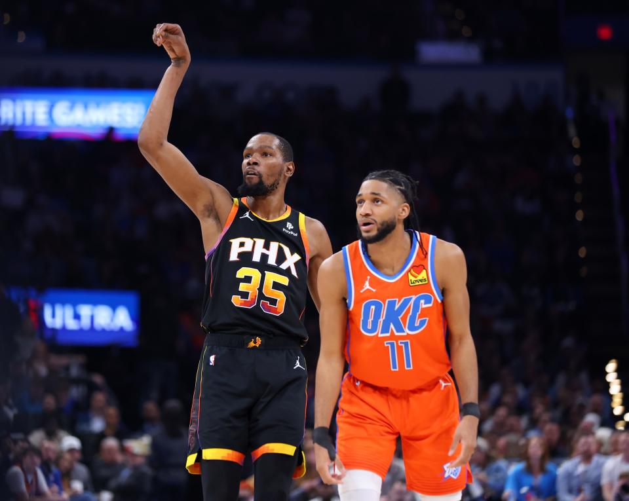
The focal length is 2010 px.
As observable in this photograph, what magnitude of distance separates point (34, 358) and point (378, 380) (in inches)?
358

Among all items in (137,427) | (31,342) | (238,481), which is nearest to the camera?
(238,481)

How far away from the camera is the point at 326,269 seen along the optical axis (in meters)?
10.3

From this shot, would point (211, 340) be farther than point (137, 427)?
No

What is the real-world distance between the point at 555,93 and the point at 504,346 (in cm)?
917

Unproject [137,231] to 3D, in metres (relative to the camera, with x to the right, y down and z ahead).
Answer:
(-2.76, -0.30, 31.28)

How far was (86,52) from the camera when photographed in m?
36.0

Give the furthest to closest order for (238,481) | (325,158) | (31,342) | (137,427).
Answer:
(325,158) → (137,427) → (31,342) → (238,481)

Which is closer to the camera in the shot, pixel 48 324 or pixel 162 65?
pixel 48 324

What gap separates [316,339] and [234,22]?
1119cm

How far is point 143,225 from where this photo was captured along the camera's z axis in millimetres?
31547

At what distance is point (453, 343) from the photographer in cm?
1018

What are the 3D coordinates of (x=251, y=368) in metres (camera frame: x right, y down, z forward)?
(-0.31, 0.58, 9.98)

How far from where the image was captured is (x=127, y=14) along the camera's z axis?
36.8 metres

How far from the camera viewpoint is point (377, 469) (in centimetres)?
994

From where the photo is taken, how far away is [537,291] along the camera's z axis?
1198 inches

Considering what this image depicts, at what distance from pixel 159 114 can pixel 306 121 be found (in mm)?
24251

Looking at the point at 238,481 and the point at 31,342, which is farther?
the point at 31,342

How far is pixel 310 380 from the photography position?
25547 mm

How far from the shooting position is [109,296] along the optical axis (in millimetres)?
29734

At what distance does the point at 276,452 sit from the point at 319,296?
106 centimetres

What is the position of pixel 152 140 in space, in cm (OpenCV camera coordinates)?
(-81, -55, 1012)

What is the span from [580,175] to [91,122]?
8.83 m
